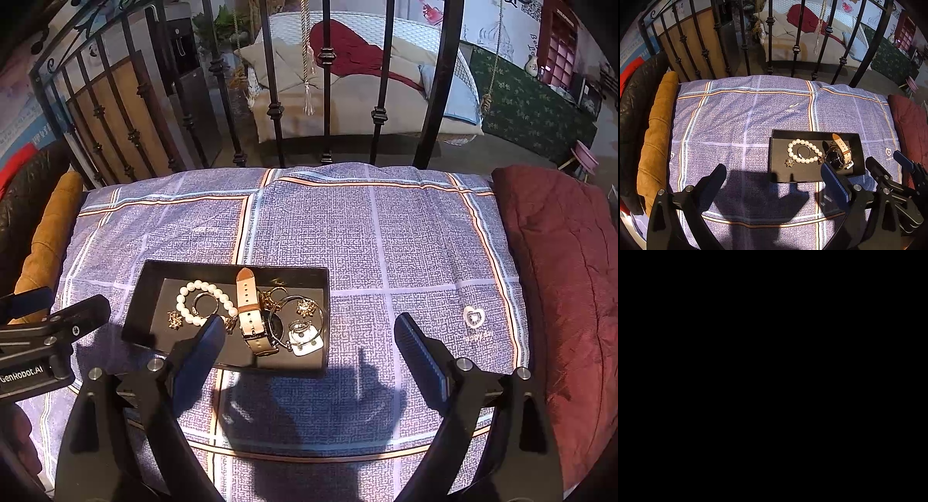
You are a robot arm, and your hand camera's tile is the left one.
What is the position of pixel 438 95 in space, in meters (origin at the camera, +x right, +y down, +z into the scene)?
(0.264, -0.314, 0.350)

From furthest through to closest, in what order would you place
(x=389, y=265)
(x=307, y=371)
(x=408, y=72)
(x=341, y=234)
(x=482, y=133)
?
1. (x=408, y=72)
2. (x=482, y=133)
3. (x=341, y=234)
4. (x=389, y=265)
5. (x=307, y=371)

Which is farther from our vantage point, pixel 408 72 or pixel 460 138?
pixel 408 72

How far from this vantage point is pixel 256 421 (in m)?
0.168

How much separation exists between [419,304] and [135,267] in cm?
34.7

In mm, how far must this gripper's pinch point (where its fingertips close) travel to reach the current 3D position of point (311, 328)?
92

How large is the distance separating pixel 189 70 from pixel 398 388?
51.99 inches

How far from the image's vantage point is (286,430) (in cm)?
16.3

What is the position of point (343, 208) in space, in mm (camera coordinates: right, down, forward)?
(45, -53, 295)

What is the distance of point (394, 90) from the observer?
88.1cm

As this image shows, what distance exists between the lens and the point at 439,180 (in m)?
0.319

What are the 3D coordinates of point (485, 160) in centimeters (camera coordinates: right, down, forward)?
(120.9, -60.7, 119.3)

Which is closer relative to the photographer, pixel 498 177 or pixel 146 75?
pixel 498 177

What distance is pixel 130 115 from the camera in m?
0.450

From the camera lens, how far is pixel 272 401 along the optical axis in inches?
7.08

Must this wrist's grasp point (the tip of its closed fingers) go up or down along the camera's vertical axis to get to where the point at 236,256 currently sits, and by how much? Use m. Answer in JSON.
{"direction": "up", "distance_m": 0.029}

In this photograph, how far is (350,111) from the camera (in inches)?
32.99

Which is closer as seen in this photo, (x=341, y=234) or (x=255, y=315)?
(x=255, y=315)

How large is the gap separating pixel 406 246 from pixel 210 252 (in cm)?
23.4

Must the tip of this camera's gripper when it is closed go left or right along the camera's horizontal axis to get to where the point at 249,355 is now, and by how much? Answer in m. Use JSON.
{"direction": "left", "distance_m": 0.057}

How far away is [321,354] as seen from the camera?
0.667 feet

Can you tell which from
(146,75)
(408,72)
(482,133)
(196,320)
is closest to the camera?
(196,320)

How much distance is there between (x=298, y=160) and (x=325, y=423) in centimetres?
117.2

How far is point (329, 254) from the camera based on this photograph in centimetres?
26.2

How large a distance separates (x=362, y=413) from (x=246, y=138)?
1495mm

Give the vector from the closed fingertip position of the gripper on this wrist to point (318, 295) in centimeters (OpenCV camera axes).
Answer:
(1.0, 1.0, 10.8)

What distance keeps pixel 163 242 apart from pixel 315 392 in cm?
25.6
